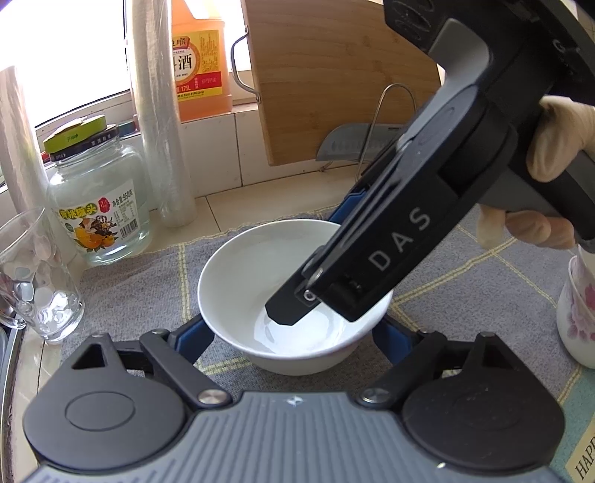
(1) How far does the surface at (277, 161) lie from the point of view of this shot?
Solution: ~30.0 centimetres
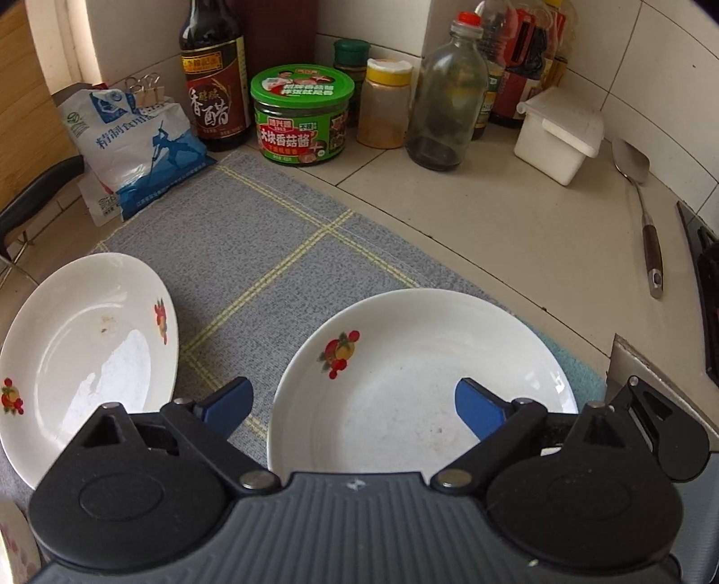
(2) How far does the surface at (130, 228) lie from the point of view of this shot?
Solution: ~26.1 centimetres
